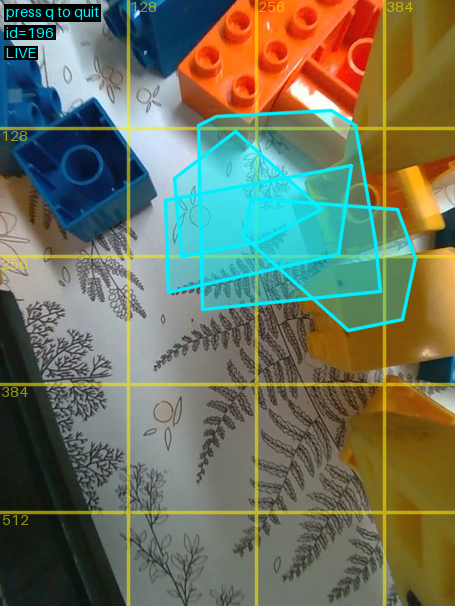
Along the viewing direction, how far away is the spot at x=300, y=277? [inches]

5.5 inches

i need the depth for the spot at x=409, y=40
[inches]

2.7 inches

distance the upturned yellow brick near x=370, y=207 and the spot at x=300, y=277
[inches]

1.3 inches

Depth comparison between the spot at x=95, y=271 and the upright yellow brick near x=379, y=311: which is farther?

the spot at x=95, y=271

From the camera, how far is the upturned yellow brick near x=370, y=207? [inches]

5.0 inches

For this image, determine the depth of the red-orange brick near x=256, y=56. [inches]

4.9 inches

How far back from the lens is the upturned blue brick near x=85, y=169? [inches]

4.8 inches

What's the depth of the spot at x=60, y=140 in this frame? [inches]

4.7 inches

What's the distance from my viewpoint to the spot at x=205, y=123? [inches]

5.6 inches

